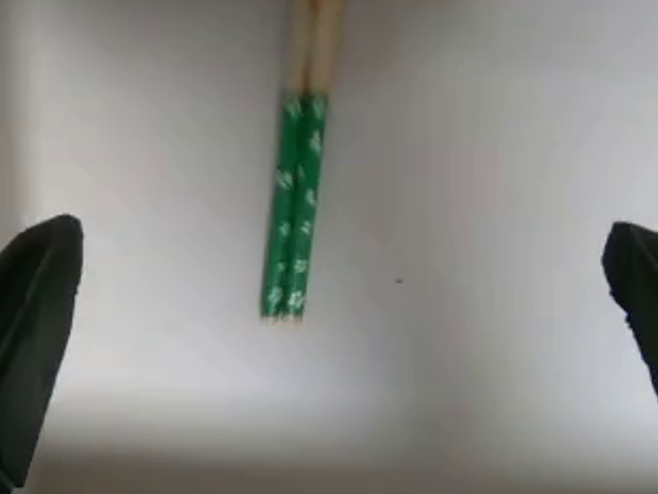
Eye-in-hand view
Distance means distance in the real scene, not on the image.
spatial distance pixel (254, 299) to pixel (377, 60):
9.0 centimeters.
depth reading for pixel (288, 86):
21.8 centimeters.
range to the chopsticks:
22.6 centimeters.
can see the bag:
False.
